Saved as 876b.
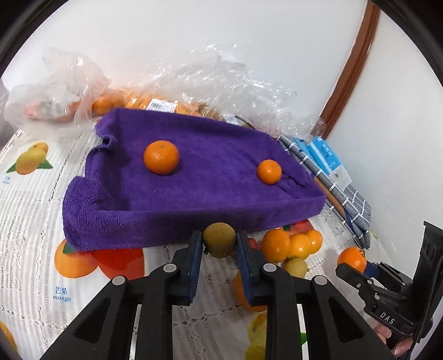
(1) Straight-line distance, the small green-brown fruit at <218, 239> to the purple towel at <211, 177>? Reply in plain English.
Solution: Going straight from the small green-brown fruit at <218, 239> to the purple towel at <211, 177> covers 126 mm.
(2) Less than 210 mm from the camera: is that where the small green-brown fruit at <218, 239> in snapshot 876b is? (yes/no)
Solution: Yes.
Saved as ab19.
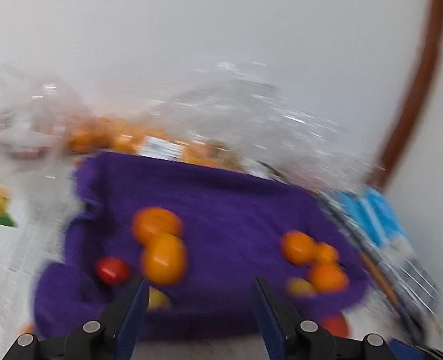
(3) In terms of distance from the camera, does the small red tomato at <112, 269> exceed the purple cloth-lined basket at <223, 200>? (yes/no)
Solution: No.
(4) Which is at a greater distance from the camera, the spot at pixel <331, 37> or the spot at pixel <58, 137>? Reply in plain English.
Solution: Seen from the camera, of the spot at pixel <331, 37> and the spot at pixel <58, 137> the further one is the spot at pixel <331, 37>.
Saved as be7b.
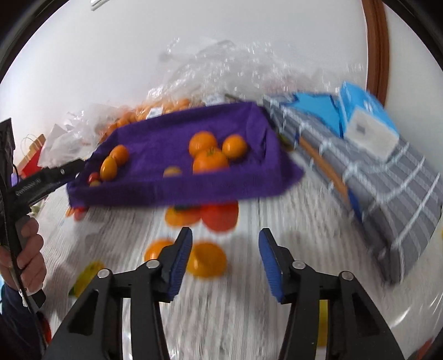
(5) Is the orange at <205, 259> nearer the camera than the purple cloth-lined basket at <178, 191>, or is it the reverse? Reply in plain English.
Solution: Of the orange at <205, 259> and the purple cloth-lined basket at <178, 191>, the lower depth value goes to the orange.
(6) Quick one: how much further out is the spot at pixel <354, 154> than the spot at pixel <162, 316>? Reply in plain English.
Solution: With the spot at pixel <162, 316> set to zero depth, the spot at pixel <354, 154> sits at 50 mm.
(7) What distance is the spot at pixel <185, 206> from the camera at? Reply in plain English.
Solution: Looking through the camera, the spot at pixel <185, 206> is about 192 mm away.
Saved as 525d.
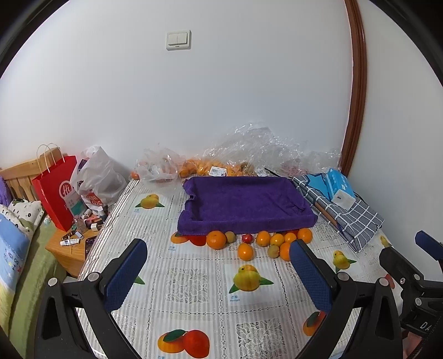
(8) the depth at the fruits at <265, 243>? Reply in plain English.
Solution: The fruits at <265, 243> are at a depth of 356 mm.
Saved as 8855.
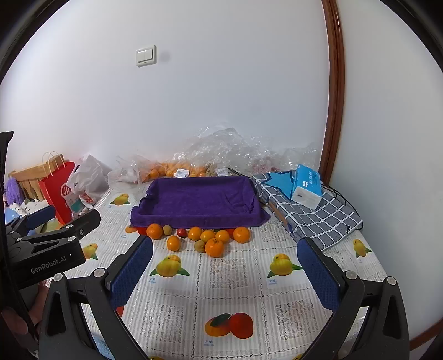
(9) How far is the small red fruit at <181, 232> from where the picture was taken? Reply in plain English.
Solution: The camera depth at the small red fruit at <181, 232> is 402 mm.
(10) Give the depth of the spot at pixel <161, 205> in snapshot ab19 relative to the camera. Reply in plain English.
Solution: The range from the camera to the spot at pixel <161, 205> in snapshot ab19 is 268 mm.
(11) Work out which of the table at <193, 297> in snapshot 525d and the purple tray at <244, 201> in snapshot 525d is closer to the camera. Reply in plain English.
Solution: Checking the table at <193, 297> in snapshot 525d against the purple tray at <244, 201> in snapshot 525d, the one with less depth is the table.
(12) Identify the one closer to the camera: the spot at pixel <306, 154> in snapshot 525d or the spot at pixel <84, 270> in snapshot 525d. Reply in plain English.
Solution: Comparing the spot at pixel <306, 154> in snapshot 525d and the spot at pixel <84, 270> in snapshot 525d, the smaller distance from the camera belongs to the spot at pixel <84, 270> in snapshot 525d.
